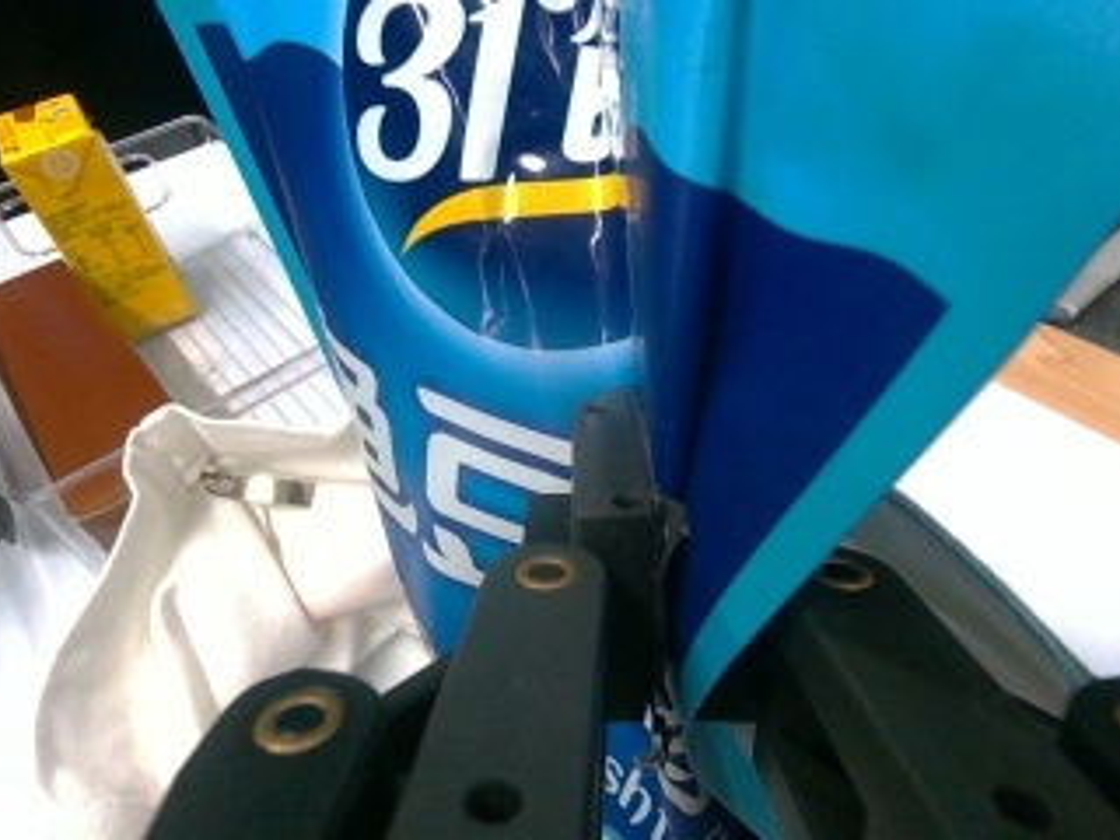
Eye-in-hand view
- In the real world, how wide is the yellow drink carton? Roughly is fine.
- My estimate is 4 cm.
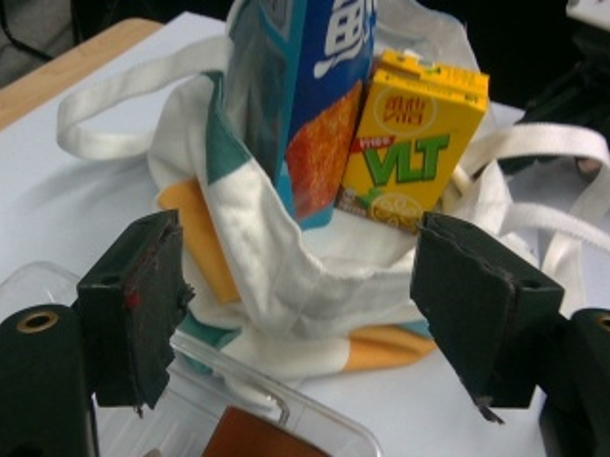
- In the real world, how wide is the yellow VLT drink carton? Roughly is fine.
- My estimate is 6 cm.
